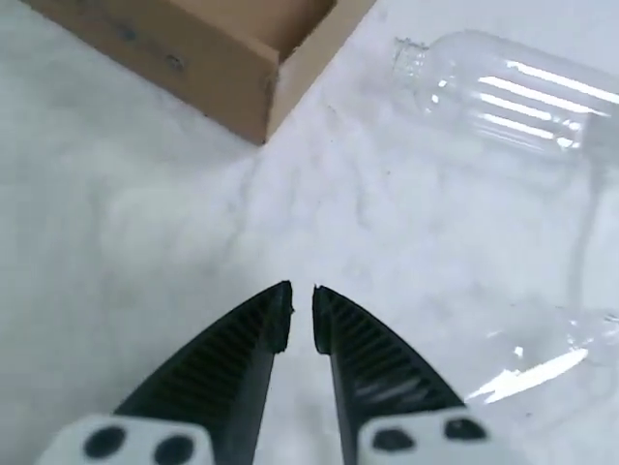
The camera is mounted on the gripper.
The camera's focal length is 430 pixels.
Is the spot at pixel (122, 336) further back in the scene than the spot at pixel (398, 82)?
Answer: No
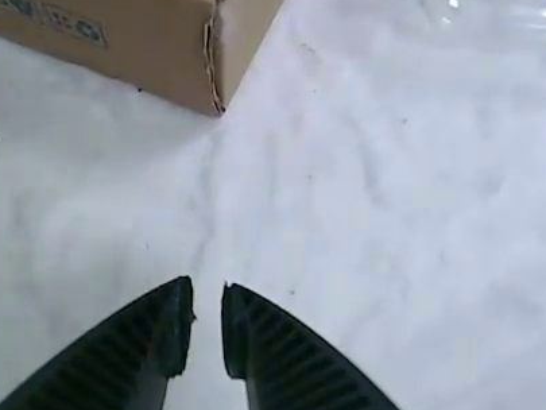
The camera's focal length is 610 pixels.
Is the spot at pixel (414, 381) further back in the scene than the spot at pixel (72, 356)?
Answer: Yes
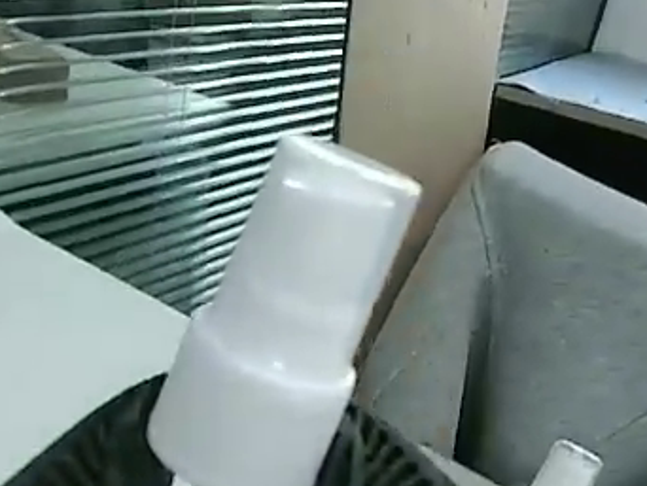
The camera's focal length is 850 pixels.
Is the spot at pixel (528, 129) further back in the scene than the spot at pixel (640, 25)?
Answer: No
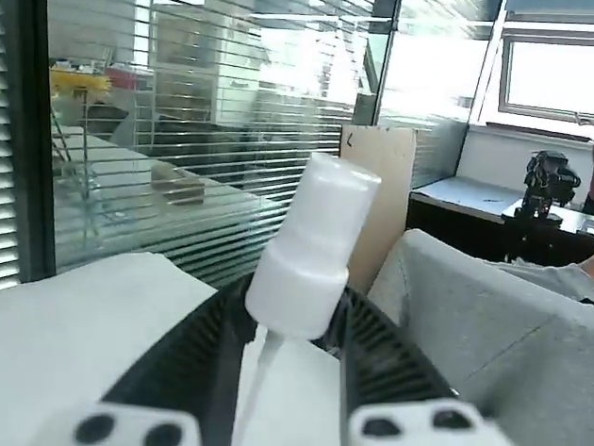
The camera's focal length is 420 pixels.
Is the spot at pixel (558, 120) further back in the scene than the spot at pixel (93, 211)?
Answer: Yes
